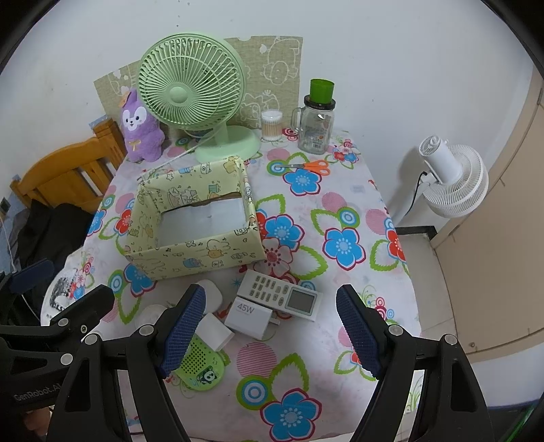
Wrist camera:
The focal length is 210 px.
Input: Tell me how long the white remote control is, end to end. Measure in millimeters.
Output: 120
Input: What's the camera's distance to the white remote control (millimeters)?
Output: 298
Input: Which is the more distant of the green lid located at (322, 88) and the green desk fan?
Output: green lid
